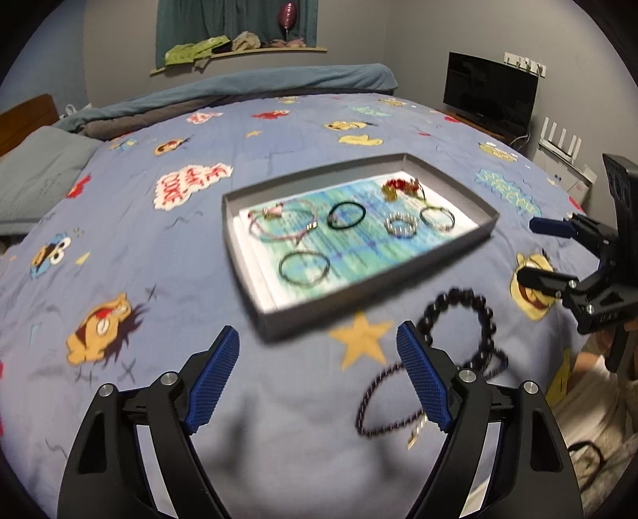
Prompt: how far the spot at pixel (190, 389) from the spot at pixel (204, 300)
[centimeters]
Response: 15.1

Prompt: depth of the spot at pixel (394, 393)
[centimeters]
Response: 16.0

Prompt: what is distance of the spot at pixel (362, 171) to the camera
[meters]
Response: 0.344

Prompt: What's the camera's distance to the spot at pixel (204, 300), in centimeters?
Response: 20.5

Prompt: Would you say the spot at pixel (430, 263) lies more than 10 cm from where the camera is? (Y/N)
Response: Y

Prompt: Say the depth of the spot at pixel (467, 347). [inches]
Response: 7.0

